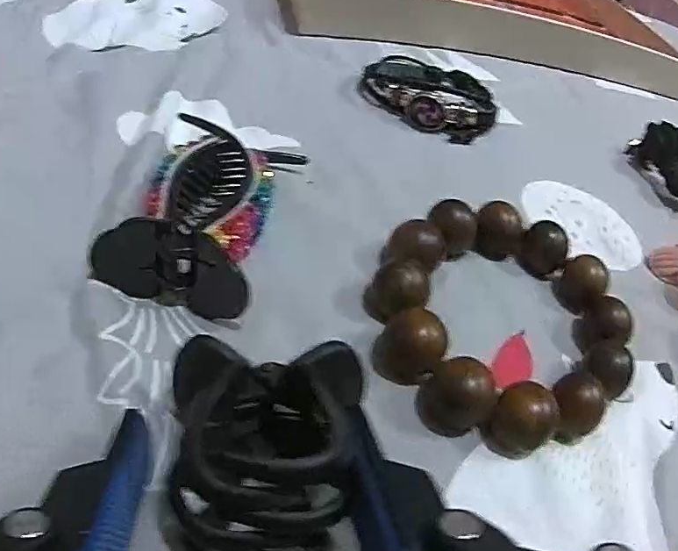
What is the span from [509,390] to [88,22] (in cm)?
29.7

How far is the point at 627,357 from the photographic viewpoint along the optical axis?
15.4 centimetres

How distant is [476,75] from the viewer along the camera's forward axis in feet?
0.99

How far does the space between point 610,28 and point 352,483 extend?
1.719ft

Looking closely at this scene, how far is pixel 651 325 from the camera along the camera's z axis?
0.609 feet

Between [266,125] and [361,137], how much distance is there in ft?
0.14

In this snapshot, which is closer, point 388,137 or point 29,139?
point 29,139

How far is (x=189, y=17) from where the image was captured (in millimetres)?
289

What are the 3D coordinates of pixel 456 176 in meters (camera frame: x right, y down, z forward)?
(0.050, -0.041, 0.224)

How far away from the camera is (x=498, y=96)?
0.29 meters

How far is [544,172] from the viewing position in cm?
24.1

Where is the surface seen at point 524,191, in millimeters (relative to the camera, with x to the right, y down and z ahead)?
(83, -36, 227)

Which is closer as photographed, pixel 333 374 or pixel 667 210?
pixel 333 374

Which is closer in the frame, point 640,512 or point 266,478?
point 266,478

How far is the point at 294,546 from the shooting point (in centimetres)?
9.9

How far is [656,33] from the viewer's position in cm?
39.0

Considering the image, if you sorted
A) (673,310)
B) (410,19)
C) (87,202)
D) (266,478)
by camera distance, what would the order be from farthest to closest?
1. (410,19)
2. (673,310)
3. (87,202)
4. (266,478)

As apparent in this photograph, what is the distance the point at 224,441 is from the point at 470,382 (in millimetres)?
69

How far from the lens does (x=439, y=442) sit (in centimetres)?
14.0

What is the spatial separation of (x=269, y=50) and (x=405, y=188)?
0.404 ft

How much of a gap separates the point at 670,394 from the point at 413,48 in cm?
24.0

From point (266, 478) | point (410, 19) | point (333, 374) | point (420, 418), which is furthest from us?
point (410, 19)

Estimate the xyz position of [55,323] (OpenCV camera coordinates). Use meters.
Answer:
(-0.080, 0.014, 0.139)
